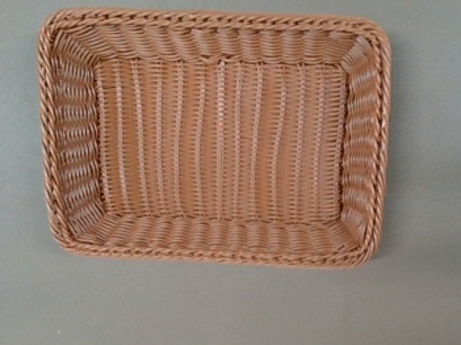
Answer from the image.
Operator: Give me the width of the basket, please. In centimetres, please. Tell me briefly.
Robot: About 34.6 centimetres across.
